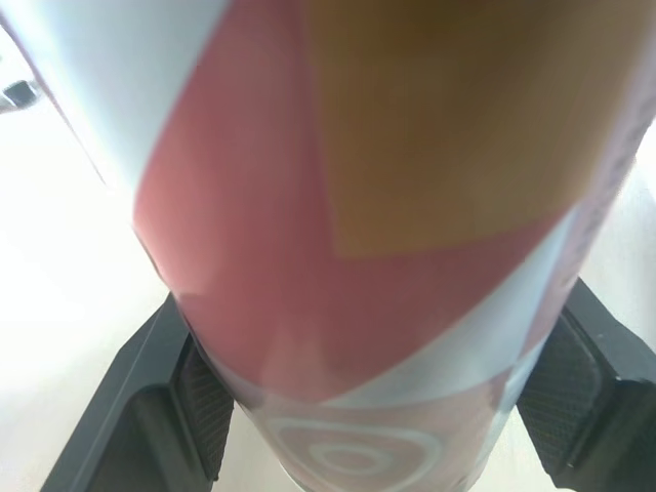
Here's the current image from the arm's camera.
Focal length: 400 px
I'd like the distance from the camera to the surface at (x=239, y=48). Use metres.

0.037 metres.

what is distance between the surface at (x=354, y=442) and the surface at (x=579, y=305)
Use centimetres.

4.2 centimetres.

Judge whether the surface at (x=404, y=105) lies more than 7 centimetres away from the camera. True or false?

False.

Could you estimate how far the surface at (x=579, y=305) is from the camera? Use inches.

2.6 inches.

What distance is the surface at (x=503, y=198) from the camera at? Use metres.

0.044 metres.

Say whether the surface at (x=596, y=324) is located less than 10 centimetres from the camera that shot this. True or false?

True.

